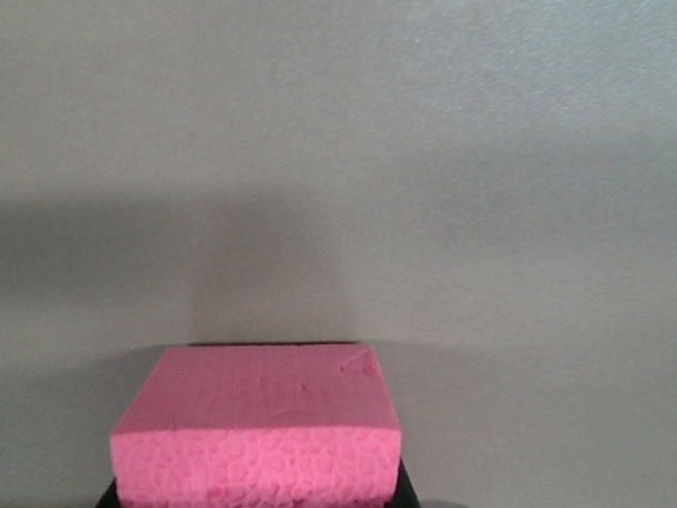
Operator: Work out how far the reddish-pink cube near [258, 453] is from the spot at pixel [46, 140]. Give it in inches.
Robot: Approximately 4.3 in
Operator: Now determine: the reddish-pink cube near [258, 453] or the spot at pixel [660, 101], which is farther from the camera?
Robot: The spot at pixel [660, 101]
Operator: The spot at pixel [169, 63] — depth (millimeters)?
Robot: Approximately 166 mm
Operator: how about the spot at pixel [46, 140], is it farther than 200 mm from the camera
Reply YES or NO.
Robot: NO
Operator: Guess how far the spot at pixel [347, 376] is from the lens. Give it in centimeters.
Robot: Approximately 15.2 cm
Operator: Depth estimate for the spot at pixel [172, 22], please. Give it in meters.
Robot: Approximately 0.164 m
